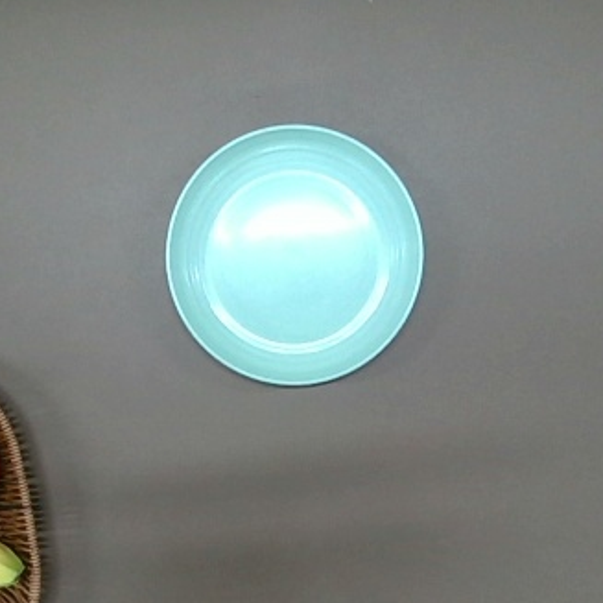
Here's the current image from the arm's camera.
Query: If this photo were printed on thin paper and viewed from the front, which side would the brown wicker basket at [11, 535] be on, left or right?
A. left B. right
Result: A
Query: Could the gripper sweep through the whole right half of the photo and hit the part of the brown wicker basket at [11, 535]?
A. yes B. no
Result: B
